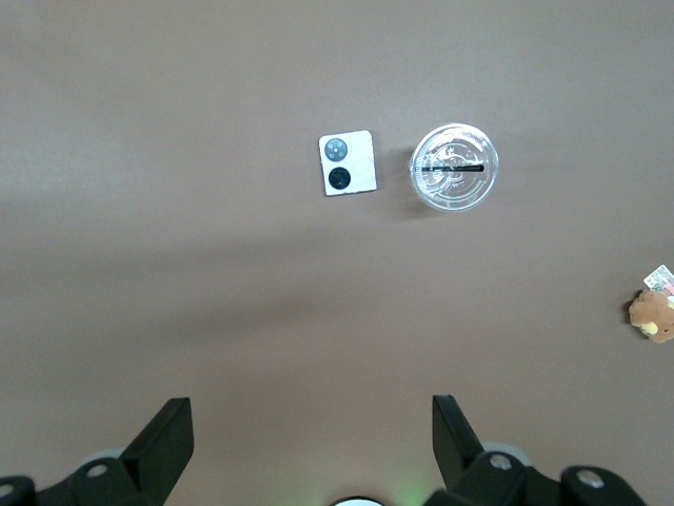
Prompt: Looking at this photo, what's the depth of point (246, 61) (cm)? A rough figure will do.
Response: 57 centimetres

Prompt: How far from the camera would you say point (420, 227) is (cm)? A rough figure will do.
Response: 61 centimetres

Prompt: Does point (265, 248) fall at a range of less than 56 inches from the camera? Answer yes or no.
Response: yes

